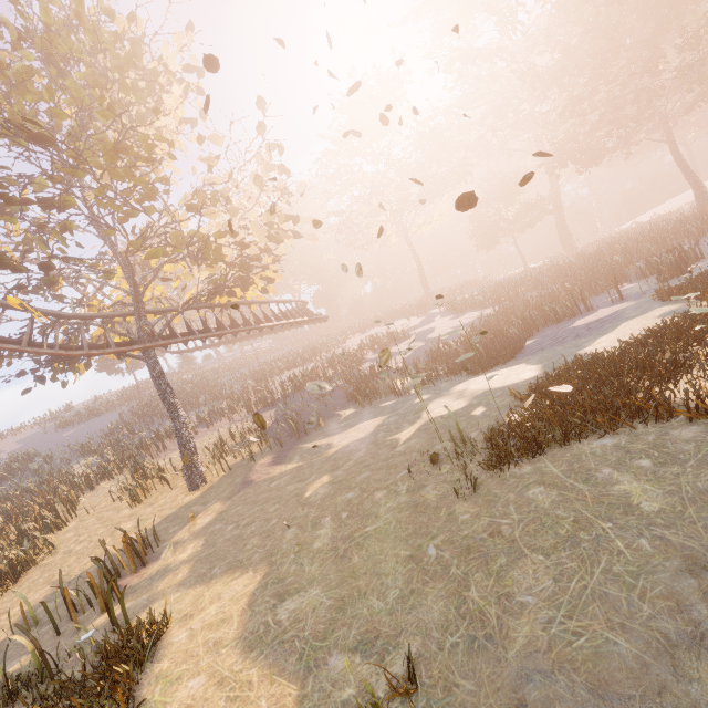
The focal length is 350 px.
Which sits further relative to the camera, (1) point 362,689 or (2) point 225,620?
(2) point 225,620

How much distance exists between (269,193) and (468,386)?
11.9 metres

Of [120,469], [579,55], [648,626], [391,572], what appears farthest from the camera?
[579,55]

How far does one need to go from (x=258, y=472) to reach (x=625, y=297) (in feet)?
59.9

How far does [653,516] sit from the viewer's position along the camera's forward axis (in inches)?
151

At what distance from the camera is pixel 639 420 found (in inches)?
217

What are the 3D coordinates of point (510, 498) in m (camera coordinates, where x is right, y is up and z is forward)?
(2.29, -2.12, 5.19)

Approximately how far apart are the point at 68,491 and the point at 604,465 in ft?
77.9

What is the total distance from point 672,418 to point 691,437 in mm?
602

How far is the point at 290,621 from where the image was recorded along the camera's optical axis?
4812mm

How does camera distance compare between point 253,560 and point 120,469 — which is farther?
point 120,469

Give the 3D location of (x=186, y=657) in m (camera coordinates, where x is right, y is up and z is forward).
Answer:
(-2.32, -4.21, 4.90)

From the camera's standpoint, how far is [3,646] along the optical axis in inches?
337

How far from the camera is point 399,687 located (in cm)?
340

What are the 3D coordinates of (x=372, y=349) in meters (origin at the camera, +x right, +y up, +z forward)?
(1.48, 0.40, 28.61)

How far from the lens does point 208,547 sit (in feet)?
29.6

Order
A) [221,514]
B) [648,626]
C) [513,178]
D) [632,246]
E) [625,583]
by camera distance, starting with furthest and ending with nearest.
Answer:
[513,178] > [632,246] > [221,514] > [625,583] > [648,626]

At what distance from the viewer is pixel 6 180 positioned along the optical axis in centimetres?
1308

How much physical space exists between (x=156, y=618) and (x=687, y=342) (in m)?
11.5

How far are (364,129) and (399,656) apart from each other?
152 ft

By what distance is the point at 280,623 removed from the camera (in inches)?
191

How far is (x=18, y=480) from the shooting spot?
94.8 feet

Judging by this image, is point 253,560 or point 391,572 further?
point 253,560
